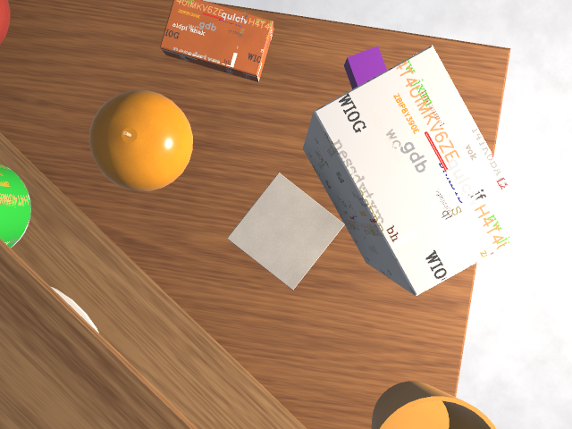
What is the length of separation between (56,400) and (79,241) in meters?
0.175

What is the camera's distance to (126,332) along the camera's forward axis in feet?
1.434

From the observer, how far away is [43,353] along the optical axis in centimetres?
28.3

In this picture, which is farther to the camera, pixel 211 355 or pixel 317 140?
pixel 211 355

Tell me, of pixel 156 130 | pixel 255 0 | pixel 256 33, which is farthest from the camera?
pixel 255 0

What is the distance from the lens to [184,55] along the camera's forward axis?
0.423 meters

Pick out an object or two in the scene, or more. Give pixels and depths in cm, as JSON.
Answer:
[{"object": "cube", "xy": [285, 231], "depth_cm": 38.5}]

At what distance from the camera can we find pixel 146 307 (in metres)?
0.437

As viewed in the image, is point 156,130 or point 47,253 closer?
point 156,130

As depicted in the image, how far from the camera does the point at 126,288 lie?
0.437m

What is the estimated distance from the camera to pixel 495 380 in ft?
3.914

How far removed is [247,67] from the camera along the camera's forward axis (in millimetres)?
418

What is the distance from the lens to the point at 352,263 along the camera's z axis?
0.443m

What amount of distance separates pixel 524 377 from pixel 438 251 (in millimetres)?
1069

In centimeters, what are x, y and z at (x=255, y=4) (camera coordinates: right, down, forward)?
(-6.5, -44.2, 118.5)

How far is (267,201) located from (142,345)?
0.157m

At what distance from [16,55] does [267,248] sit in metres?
0.254

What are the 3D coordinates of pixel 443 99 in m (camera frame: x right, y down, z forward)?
(0.076, -0.055, 0.271)
